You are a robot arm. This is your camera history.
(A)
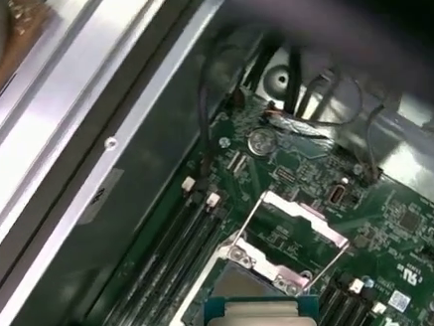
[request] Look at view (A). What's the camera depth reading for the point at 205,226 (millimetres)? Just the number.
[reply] 284
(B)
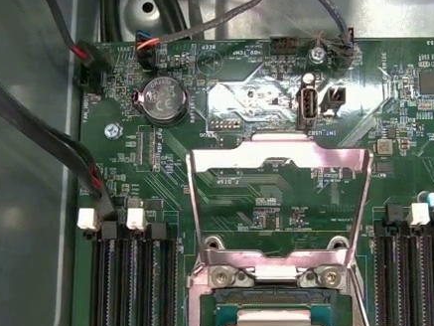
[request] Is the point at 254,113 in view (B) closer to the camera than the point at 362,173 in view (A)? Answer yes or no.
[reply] Yes.
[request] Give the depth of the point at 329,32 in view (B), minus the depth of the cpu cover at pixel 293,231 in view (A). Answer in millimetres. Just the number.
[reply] -86
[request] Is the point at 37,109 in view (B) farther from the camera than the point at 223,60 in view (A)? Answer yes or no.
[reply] No.
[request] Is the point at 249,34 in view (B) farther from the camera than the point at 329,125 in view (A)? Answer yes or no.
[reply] No.
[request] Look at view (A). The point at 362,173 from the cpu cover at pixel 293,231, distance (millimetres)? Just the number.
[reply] 67
